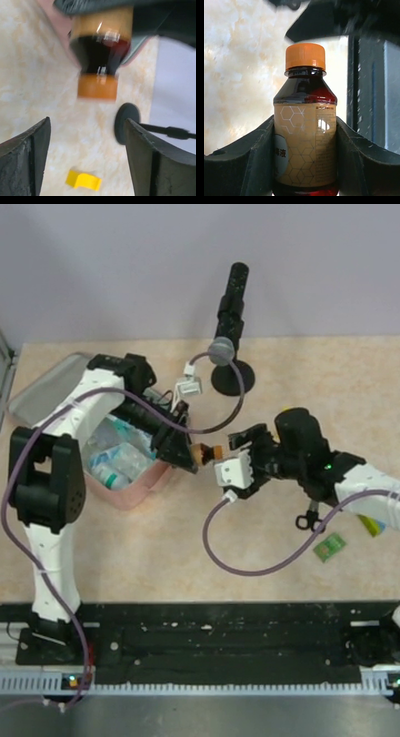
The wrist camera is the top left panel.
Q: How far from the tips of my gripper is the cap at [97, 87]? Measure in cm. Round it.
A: 4 centimetres
